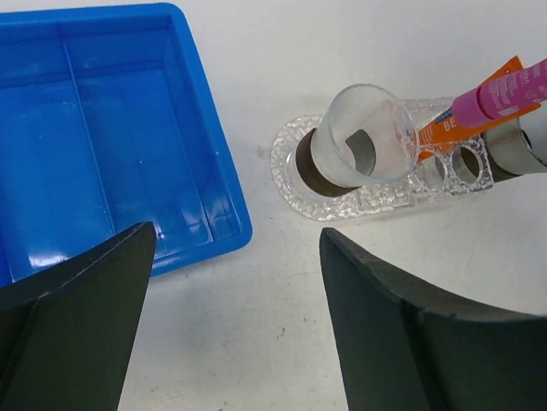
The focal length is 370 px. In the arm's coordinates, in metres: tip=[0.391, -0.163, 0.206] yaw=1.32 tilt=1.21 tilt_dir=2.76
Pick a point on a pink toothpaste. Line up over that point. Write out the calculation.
Pink toothpaste: at (496, 99)
Going straight down, the gripper lands at: (191, 261)
Gap right in the picture ≈ 0.202 m
Gap up in the picture ≈ 0.116 m
Picture right, in the arm's axes = (cos(yaw), sin(yaw)) = (cos(1.32), sin(1.32)) = (0.248, 0.969)
Picture up, in the arm's axes = (-sin(yaw), cos(yaw)) = (-0.969, 0.248)
Move = gap right × picture right + gap up × picture up = 0.202 × (0.248, 0.969) + 0.116 × (-0.969, 0.248) = (-0.062, 0.225) m
Target = tip + move = (0.391, -0.163) + (-0.062, 0.225) = (0.329, 0.062) m
Length of the move = √((-0.062)² + 0.225²) = 0.233 m
Lined up before the move (within 0.02 m)? 0.233 ≥ 0.02, so no
